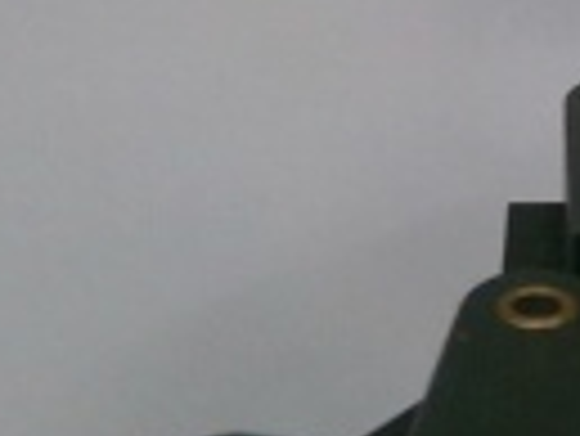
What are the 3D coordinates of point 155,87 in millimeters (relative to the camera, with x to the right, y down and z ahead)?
(-28, -29, 226)

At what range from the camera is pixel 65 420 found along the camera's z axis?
17.4cm

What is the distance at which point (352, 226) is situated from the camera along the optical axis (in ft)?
0.626

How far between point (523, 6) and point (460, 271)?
8.1cm

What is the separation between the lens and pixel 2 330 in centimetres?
18.8

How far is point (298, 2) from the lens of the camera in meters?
0.241

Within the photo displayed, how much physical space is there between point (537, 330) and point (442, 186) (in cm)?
12.7

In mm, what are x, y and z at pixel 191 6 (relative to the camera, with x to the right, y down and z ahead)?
(-23, -51, 244)

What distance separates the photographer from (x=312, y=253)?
0.188 meters

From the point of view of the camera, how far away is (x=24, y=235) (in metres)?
0.202

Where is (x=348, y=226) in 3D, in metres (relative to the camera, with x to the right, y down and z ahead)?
(0.012, 0.002, 0.191)

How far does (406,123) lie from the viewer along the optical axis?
207mm

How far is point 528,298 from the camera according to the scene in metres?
0.072

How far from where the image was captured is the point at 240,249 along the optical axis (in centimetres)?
19.1
